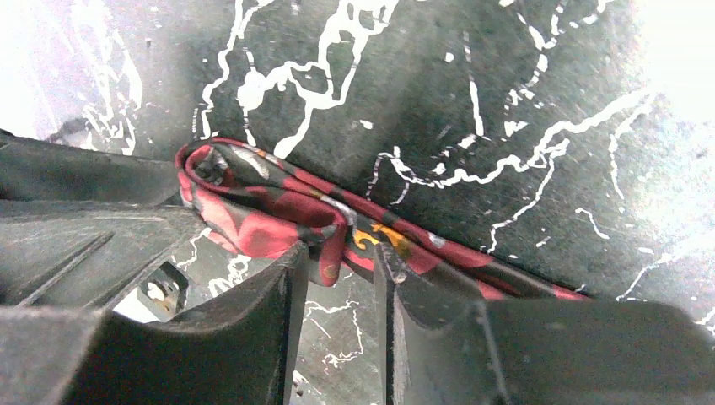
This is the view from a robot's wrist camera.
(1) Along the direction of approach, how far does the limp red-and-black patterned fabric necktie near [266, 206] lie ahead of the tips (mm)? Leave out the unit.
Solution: 21
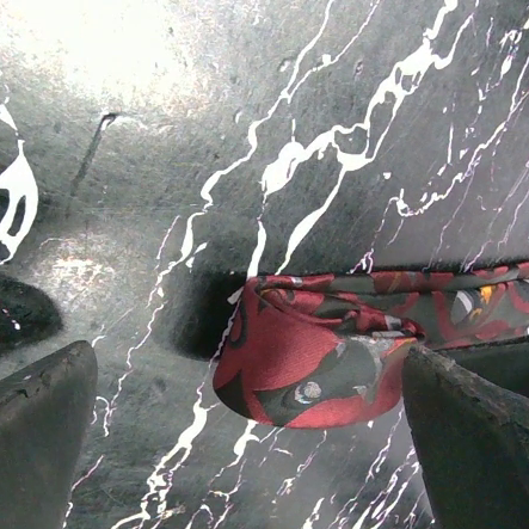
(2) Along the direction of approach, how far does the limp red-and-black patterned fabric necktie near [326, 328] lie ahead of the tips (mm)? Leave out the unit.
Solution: 16
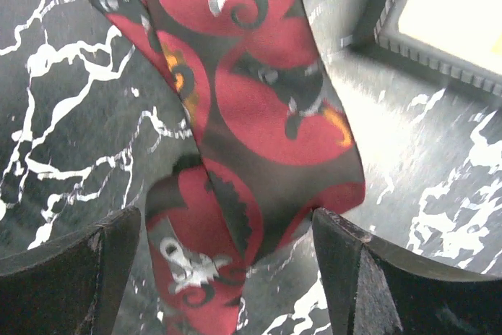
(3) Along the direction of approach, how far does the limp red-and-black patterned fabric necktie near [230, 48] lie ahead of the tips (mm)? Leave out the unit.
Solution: 59
